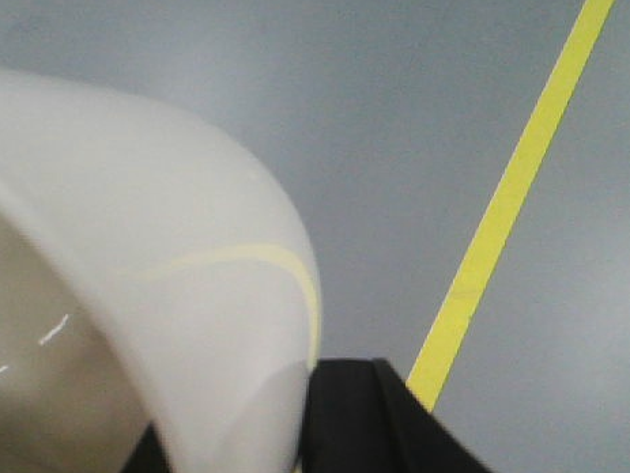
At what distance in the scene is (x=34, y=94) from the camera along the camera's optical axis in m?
0.092

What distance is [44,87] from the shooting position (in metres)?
0.099

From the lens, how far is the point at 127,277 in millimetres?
73

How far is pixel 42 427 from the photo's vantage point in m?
0.167

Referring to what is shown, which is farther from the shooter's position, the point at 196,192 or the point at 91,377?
the point at 91,377

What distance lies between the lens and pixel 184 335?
78mm

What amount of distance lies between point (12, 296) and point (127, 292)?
11.0cm

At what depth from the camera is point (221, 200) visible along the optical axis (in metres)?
0.102

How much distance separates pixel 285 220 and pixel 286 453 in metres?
0.044

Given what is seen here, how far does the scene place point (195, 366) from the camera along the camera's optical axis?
7.8 cm

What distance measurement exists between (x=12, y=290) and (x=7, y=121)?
99 millimetres

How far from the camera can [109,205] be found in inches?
3.12

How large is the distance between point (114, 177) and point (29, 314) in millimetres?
100

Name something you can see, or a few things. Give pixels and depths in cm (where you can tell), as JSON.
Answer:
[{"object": "floor", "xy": [253, 31]}, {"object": "white bin", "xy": [117, 195], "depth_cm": 8.2}]

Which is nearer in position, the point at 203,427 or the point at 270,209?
the point at 203,427

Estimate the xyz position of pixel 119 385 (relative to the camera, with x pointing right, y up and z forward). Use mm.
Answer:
(-49, -37, 166)

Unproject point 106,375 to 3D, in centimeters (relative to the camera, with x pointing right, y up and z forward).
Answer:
(-5.2, -3.5, 16.7)
